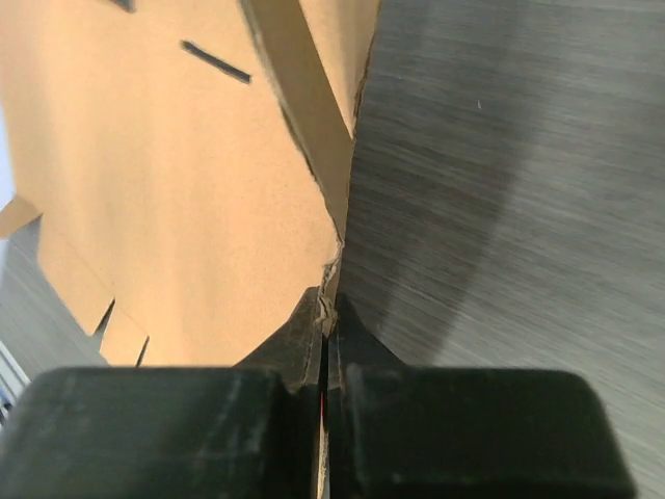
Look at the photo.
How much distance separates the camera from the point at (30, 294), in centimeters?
49.4cm
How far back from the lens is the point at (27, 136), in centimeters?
44.8cm
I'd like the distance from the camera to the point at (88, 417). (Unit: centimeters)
3.2cm
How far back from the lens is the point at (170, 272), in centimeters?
33.1cm
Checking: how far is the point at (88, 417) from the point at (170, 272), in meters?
0.320m
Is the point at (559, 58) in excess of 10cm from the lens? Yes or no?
yes
